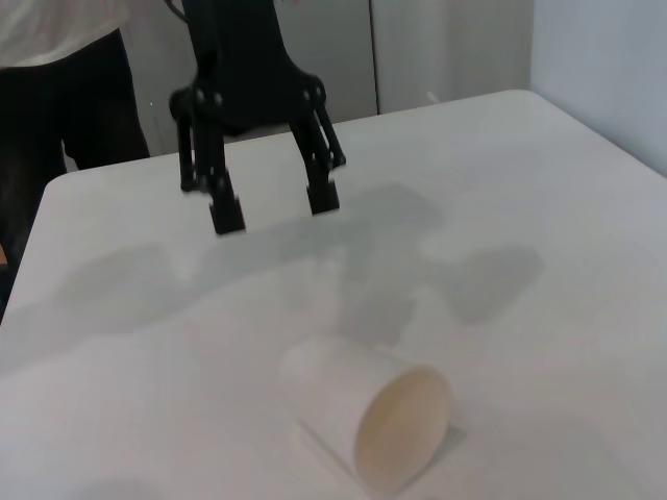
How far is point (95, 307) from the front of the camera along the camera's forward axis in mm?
523

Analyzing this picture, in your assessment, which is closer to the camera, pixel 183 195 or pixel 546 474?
pixel 546 474

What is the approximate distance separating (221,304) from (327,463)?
0.594 feet

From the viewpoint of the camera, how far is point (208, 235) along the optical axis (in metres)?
0.601

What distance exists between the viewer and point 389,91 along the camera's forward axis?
1909 mm

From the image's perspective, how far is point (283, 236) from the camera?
1.934 ft

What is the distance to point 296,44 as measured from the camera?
6.415 feet

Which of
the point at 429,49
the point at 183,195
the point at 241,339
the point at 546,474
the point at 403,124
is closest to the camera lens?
the point at 546,474

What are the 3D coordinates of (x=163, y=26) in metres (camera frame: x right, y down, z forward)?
(-0.491, -0.624, 1.763)

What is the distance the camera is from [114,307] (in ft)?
1.709

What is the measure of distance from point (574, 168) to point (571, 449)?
0.358 meters

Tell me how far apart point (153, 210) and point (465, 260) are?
0.321 m

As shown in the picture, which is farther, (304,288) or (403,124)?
(403,124)

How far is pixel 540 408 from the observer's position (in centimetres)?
40.0

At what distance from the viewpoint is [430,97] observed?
156.5 centimetres

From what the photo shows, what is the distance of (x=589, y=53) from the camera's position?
698mm

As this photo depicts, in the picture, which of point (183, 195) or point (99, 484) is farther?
point (183, 195)

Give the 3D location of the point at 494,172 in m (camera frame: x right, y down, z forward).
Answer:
(0.160, -0.083, 0.658)

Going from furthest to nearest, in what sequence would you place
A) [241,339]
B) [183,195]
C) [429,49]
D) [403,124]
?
1. [429,49]
2. [403,124]
3. [183,195]
4. [241,339]

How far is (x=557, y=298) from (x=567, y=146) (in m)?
0.268

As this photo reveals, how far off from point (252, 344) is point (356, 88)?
5.613 ft

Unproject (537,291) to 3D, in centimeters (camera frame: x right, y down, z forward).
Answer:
(15.4, 3.1, 49.6)

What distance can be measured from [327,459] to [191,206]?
13.82 inches
